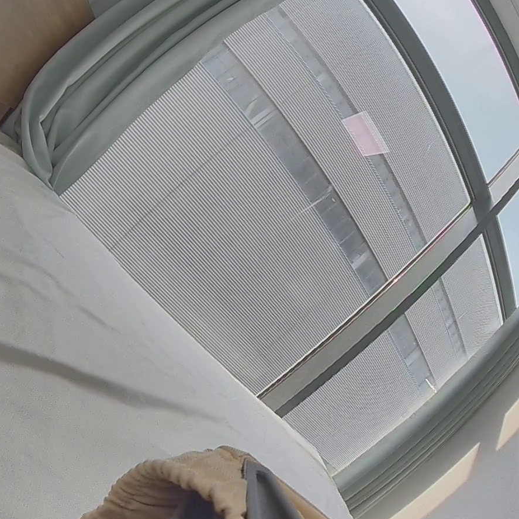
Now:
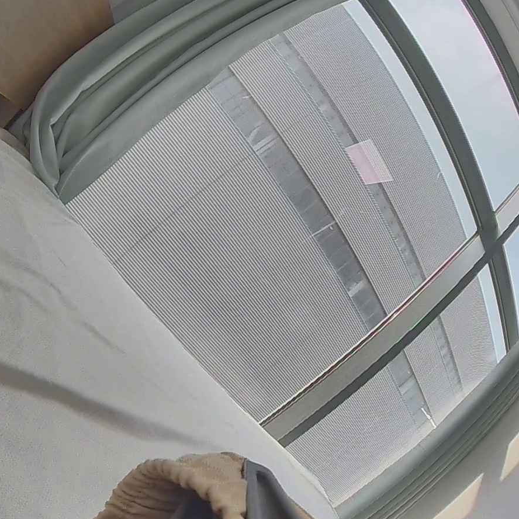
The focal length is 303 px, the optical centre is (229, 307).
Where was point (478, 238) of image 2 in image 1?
[471, 209]
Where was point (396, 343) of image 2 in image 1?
[395, 308]
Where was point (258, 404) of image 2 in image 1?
[256, 376]
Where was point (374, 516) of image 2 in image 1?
[373, 483]
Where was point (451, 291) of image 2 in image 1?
[447, 259]
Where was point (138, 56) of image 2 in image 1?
[121, 44]
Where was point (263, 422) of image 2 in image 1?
[262, 393]
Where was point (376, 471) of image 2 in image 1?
[378, 438]
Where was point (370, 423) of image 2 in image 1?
[370, 391]
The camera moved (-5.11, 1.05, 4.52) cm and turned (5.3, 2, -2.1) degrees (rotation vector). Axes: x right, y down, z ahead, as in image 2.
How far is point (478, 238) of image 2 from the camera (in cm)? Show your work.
In image 1: (471, 209)
Lens distortion: too large to triangulate
Estimated depth ~ 137.8 cm
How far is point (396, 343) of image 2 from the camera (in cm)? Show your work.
In image 1: (395, 308)
Lens distortion: too large to triangulate
Estimated depth ~ 129.4 cm
